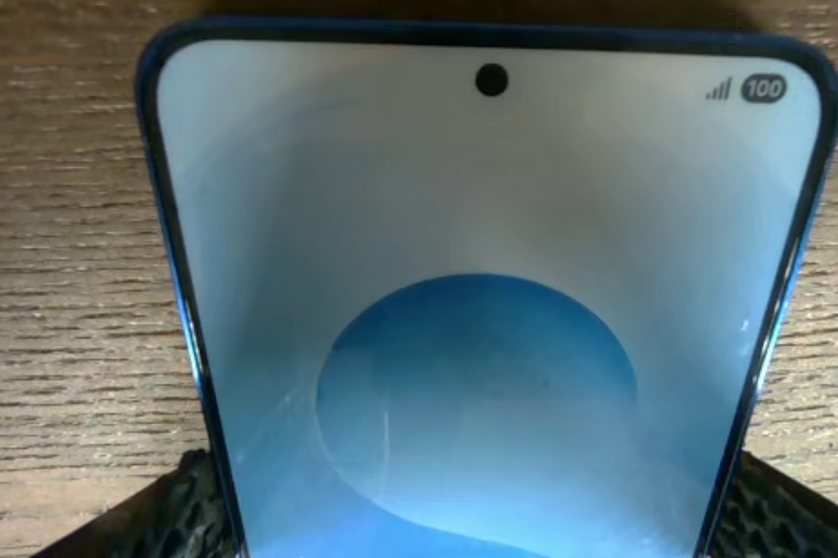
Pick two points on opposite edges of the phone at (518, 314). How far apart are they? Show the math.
Actual size ≈ 7.3 cm
Edges: (181, 307), (779, 320)
Apparent size = √((779 - 181)² + (320 - 307)²) = 598 px
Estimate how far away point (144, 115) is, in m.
0.061
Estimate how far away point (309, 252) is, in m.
0.067
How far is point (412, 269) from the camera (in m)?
0.068
